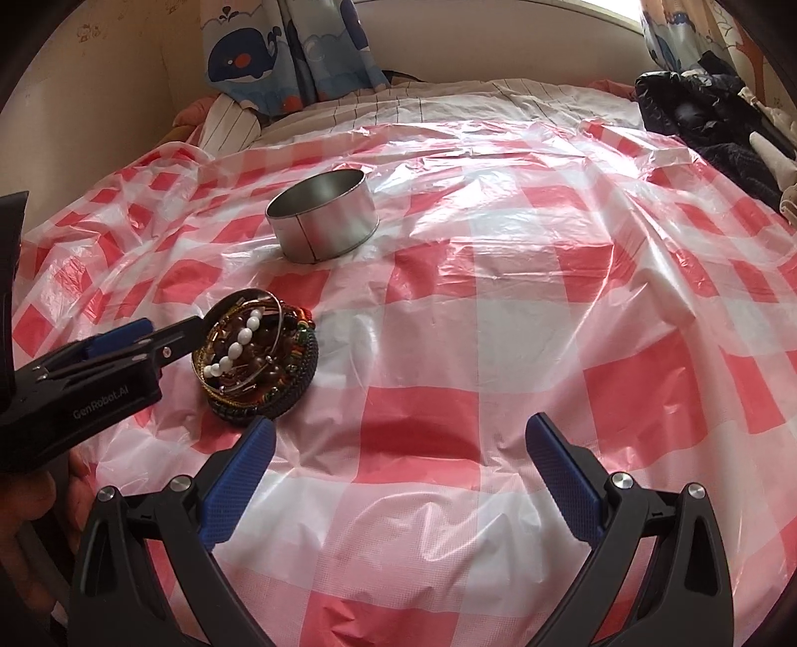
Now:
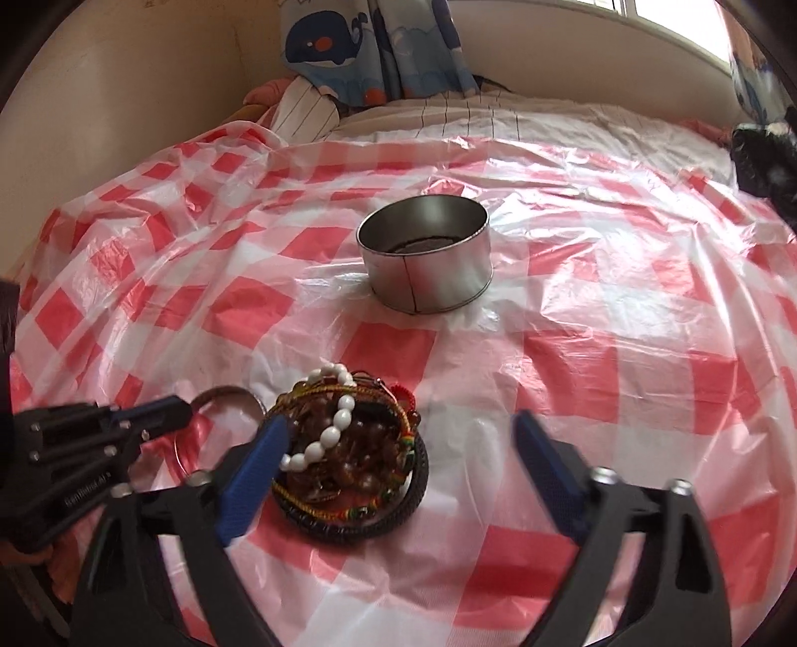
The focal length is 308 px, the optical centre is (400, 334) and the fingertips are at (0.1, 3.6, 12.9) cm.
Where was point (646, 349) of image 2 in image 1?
[505, 244]
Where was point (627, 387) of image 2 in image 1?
[484, 272]
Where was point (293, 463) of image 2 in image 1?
[214, 368]
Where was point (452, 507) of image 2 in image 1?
[341, 382]
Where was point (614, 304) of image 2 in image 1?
[477, 221]
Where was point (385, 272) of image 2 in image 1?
[288, 234]
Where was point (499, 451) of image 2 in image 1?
[374, 333]
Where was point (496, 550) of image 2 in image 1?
[377, 406]
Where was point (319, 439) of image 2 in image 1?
[236, 340]
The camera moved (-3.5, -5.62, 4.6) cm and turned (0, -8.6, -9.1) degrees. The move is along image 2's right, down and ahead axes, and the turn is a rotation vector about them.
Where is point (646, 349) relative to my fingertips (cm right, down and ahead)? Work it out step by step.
In image 1: (505, 244)
Lens distortion: too large to triangulate
Estimated depth ≈ 14.0 cm
Right of the camera ≈ 14.7 cm
Down from the camera ≈ 0.9 cm
Offset = (right, down, depth) − fingertips = (14.7, 0.9, 14.0) − (0.1, 3.6, 12.9) = (14.6, -2.7, 1.1) cm
Is that point where the fingertips would close? no
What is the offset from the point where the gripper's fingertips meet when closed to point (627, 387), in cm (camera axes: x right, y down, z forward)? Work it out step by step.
In image 1: (484, 272)
Lens distortion: too large to triangulate
Estimated depth ≈ 13.0 cm
Right of the camera ≈ 12.2 cm
Down from the camera ≈ 2.9 cm
Offset = (right, down, depth) − fingertips = (12.2, 2.9, 13.0) − (0.1, 3.6, 12.9) = (12.1, -0.7, 0.1) cm
Is that point where the fingertips would close? no
